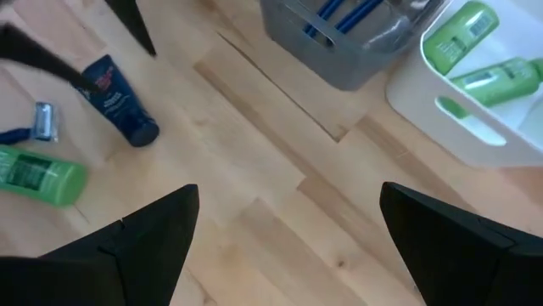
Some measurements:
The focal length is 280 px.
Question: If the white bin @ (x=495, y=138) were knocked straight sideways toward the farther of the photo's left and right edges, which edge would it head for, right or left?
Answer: Left

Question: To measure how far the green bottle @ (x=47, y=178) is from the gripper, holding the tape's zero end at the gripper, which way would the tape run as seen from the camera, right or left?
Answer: Left

